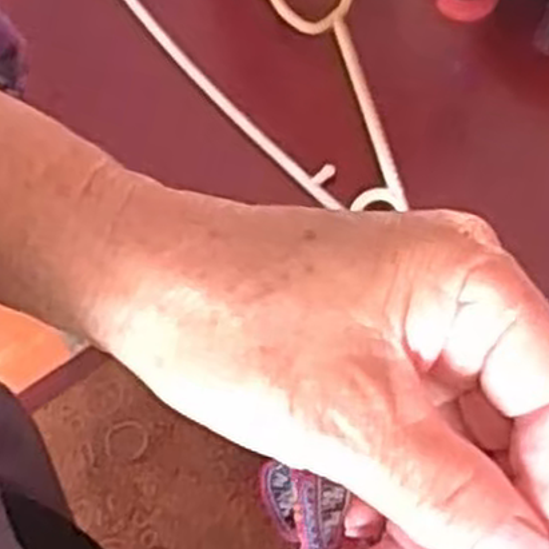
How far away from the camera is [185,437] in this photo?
2.768 feet

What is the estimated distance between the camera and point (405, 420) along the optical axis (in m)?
0.21

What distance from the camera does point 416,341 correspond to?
8.40 inches

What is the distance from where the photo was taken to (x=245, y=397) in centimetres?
21.0

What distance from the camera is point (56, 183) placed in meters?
0.23

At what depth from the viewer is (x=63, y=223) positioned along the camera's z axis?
0.22m

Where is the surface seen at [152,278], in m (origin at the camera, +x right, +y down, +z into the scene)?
(-0.025, 0.001, 0.212)

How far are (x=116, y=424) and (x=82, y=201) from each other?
0.65m

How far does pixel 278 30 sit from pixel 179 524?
1.274ft

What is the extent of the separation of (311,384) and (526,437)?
0.167 feet

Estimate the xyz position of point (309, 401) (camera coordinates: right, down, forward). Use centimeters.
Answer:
(0.7, 2.6, 20.4)

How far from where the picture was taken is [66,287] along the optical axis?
0.22 meters

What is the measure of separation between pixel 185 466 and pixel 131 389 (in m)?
0.08

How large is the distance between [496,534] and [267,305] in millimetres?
69

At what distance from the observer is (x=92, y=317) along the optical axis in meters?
0.22

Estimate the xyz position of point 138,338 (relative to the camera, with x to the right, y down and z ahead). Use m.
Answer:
(-0.028, 0.013, 0.214)

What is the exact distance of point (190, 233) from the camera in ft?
0.71
